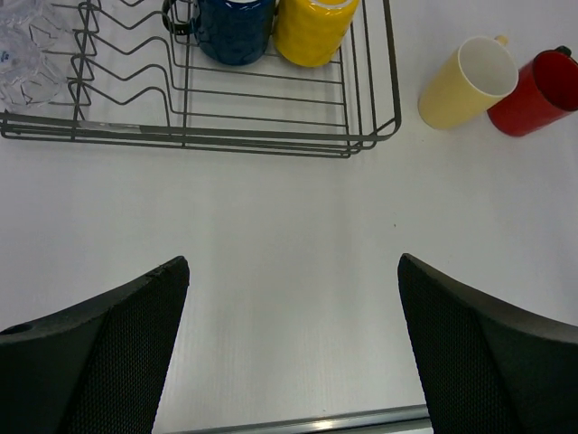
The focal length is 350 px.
(1) How far in the gripper's pointing direction does the rack at x=226, y=145 lie beyond the fingertips? In centimetres, please.
Solution: ~22.8 cm
(2) sideways offset the rack at x=226, y=145 vs gripper
In centimetres, please.
Solution: 7.3 cm to the left
